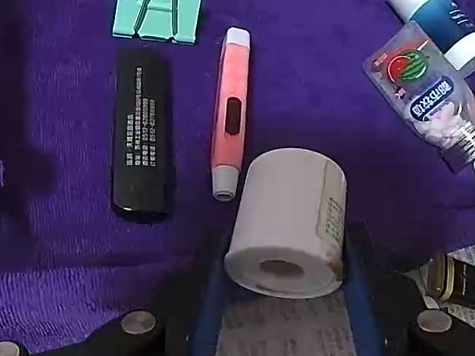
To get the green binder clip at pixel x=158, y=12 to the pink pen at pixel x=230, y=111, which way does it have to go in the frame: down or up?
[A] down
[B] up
A
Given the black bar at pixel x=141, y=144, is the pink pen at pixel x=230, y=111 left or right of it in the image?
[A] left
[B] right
B
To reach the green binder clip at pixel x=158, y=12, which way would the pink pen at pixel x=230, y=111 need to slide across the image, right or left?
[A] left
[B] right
A
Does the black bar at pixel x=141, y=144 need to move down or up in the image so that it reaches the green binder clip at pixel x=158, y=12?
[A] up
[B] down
A
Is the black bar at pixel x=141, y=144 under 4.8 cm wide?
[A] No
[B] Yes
B
